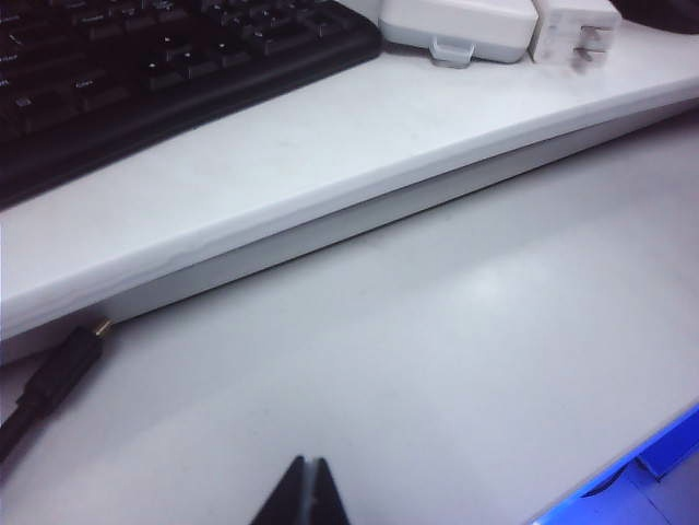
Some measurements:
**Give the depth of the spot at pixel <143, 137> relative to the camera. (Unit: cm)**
21.3 cm

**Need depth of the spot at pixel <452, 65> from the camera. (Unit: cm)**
28.3 cm

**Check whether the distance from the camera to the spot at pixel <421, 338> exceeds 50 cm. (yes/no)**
no

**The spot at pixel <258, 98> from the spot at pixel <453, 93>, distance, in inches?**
4.0 in

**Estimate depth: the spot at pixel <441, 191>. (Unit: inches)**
10.0 in

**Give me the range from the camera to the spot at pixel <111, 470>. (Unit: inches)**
6.8 in

